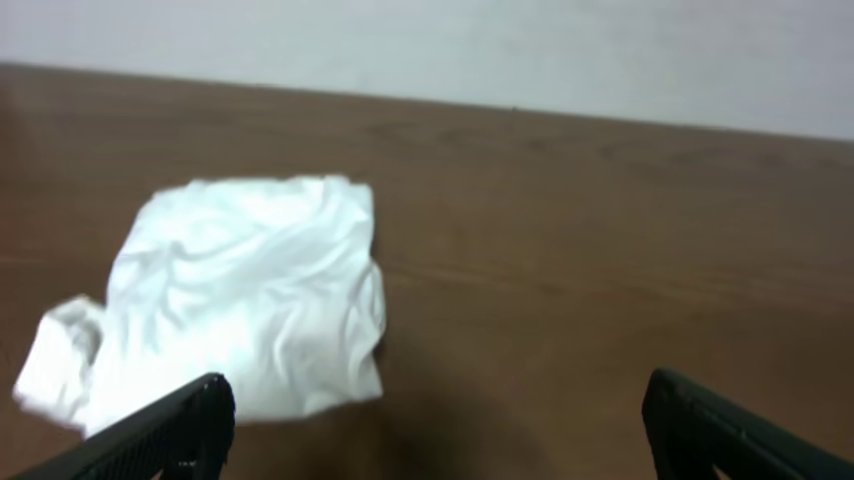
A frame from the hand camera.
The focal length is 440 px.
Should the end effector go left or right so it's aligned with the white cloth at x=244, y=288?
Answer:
left
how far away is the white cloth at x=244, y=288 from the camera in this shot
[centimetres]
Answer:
24.8 cm
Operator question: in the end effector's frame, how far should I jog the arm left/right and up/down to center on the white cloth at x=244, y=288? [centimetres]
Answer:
left 10.6 cm, down 6.2 cm
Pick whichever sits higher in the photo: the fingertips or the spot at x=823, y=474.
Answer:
the fingertips
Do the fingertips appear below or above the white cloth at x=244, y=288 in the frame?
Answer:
below
